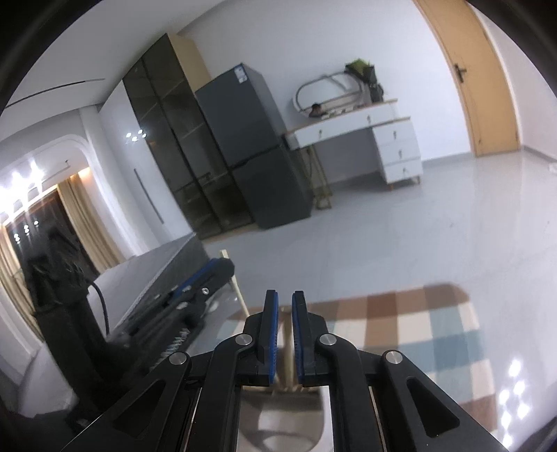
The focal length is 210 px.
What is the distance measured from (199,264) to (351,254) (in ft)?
2.745

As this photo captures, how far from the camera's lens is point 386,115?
124.3 centimetres

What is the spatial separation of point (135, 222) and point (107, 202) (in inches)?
22.46

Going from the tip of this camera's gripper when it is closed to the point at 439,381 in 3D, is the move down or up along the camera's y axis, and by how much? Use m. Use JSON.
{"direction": "down", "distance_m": 0.172}

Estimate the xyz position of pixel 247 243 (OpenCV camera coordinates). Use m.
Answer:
(-0.317, 0.014, 1.858)

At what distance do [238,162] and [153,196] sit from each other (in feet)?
4.194

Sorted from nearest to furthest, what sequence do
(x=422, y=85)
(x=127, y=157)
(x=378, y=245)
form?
(x=378, y=245), (x=422, y=85), (x=127, y=157)

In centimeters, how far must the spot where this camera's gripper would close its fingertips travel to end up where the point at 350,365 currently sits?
7.1

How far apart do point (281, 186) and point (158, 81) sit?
5.520 feet

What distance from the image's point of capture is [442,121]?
4.723 ft

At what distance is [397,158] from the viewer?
1403 mm

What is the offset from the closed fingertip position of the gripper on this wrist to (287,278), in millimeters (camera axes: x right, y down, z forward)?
(20, 174, 1076)

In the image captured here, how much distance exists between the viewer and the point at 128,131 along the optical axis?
1.734m

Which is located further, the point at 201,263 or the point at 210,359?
the point at 201,263

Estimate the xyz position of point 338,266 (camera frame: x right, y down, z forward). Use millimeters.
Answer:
(292, 131, 1117)

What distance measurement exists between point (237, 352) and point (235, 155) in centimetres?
173.9

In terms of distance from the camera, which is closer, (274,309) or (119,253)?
(274,309)

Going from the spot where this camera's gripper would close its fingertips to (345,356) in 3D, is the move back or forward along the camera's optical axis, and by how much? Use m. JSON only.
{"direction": "back", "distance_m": 0.062}

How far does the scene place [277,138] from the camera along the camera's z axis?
58.09 inches

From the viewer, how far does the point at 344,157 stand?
1939mm

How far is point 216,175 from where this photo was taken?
1839mm

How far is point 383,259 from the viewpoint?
1.003 m

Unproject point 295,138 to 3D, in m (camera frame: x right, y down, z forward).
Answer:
(0.084, -0.779, 1.490)

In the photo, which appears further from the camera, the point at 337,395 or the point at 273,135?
the point at 273,135

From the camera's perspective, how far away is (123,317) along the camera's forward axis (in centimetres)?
61.5

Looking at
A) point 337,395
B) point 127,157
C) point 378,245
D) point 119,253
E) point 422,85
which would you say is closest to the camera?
point 337,395

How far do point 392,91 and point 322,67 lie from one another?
27.34 inches
